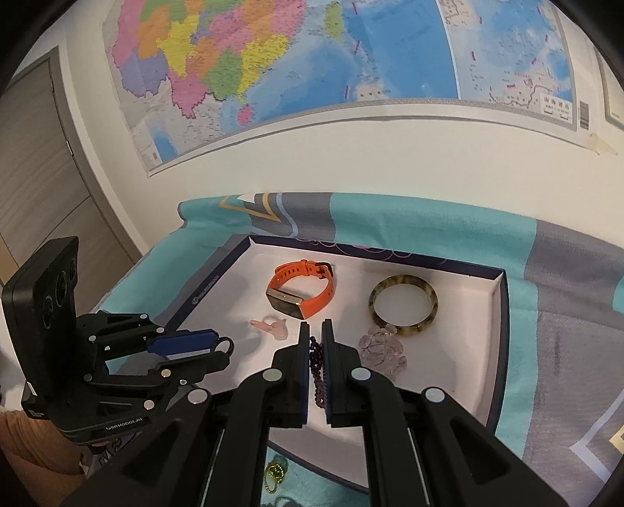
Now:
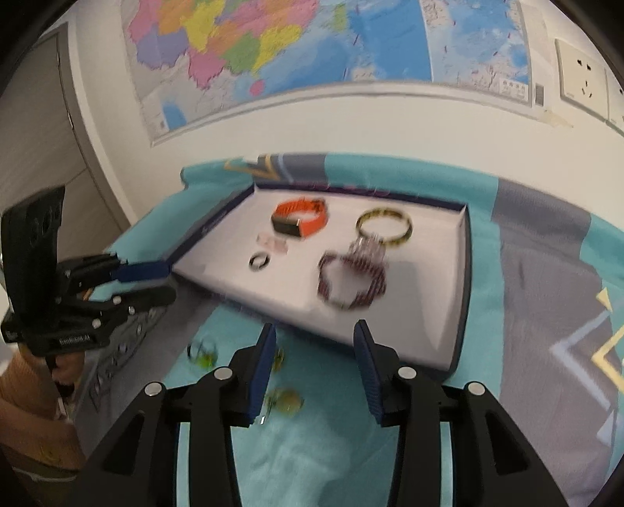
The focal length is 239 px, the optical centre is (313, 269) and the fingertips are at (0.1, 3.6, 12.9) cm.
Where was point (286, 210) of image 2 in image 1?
[285, 276]
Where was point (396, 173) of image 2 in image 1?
[416, 218]
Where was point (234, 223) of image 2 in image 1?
[227, 291]
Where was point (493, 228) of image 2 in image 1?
[529, 292]
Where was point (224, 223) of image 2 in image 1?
[214, 292]
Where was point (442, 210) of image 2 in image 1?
[472, 277]
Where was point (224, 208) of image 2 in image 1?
[214, 272]
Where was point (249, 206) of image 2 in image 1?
[244, 266]
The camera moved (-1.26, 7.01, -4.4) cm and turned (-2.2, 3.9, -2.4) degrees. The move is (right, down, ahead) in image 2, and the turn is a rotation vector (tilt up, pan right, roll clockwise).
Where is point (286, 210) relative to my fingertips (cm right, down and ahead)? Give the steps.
Match in image 1: (285, 276)
Lens distortion: small
With the camera's turn undone = (285, 276) rotated by (2.2, -3.9, 2.4) degrees = (268, 265)
Parallax in y = 265 - 210 = 55 px
Pixels from centre = 265 - 269 = -4 px
Depth = (focal length * move down - pixels from centre * move ahead) / parallax = (239 * 7.01 - (-4) * (-4.4)) / 55 = (1675.39 - 17.6) / 55 = 1657.79 / 55 = 30.1 cm
Right of the camera: about -3.5 cm
Down from the camera: about -7.6 cm
Offset = (right, down, depth) - fingertips = (-3.5, -7.6, 30.1) - (0.1, 3.6, 12.9) = (-3.6, -11.2, 17.2) cm
Between the fingers? no
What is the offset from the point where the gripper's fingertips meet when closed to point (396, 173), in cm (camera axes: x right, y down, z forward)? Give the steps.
Match in image 1: (416, 218)
Lens distortion: too large to triangulate
Estimated depth: about 29.4 cm
Right of the camera: about 11.3 cm
Down from the camera: about -13.1 cm
Offset = (right, down, depth) - fingertips = (11.3, -13.1, 29.4) - (0.1, 3.6, 12.9) = (11.2, -16.7, 16.5) cm
Between the fingers? no
